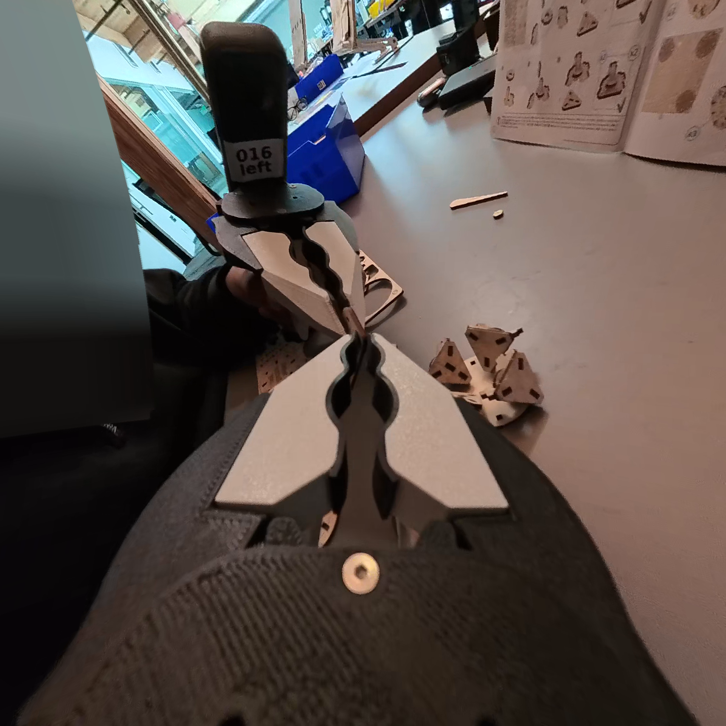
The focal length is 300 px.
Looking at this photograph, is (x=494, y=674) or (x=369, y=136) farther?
(x=369, y=136)

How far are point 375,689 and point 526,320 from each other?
21.0 centimetres

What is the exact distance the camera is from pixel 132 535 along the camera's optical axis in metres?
0.058

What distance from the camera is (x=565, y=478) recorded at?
0.144m

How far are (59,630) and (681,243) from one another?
0.418 meters

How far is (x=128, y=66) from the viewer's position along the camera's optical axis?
457.1 cm

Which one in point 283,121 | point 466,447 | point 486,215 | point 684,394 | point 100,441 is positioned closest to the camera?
point 466,447

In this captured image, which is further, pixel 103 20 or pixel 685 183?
pixel 103 20

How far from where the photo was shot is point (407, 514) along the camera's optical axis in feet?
0.236

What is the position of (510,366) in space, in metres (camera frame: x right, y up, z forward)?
(0.077, -0.002, 0.159)

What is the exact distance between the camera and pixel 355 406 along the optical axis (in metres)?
0.242

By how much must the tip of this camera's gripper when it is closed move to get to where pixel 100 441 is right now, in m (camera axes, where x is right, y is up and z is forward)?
(-0.215, -0.079, 0.097)

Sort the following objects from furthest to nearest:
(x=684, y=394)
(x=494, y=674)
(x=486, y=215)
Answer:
(x=486, y=215)
(x=684, y=394)
(x=494, y=674)

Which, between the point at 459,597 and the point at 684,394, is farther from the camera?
the point at 684,394

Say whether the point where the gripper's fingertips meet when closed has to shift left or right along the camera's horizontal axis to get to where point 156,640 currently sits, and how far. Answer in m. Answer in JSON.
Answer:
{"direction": "left", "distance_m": 0.029}

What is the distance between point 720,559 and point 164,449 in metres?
0.358

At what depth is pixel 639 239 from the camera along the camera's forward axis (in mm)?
193

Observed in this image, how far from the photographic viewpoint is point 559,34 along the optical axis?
0.837ft

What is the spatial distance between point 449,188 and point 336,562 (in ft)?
1.333

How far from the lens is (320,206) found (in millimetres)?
218

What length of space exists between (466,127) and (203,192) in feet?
5.994

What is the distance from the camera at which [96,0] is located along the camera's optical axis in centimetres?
421.4

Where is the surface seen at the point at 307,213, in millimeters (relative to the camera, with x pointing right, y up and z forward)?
(-39, 105, 214)

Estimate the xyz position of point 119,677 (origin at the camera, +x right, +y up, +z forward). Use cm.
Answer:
(-3.2, -4.1, 4.0)

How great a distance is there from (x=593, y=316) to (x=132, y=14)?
7.645 m

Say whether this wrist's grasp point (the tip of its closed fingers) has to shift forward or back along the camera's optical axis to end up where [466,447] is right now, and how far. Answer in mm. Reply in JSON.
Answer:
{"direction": "back", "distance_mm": 75}

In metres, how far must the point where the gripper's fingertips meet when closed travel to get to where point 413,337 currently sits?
0.108
